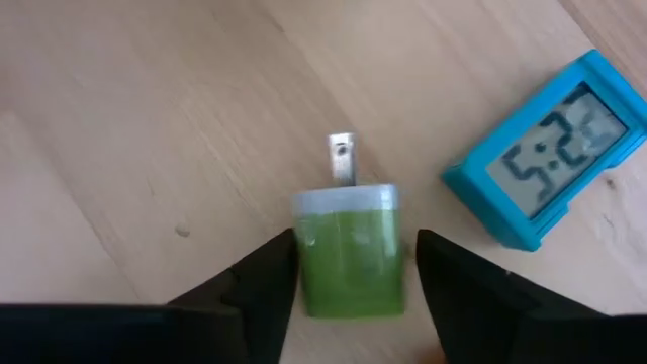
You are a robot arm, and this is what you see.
Prompt: The surface at (483, 314) from the green plug at (349, 262), distance? A rough figure will do.
Response: 4 centimetres

Prompt: Determine the additional camera distance of the surface at (266, 137) over the surface at (483, 314). A rough figure will do.
Response: 5 centimetres

Prompt: What distance is the surface at (251, 292) from the camera at? A rough figure will do.
Response: 6 centimetres

Prompt: Can you tell how far the surface at (56, 40) is from the camera? A rough figure will do.
Response: 12 centimetres

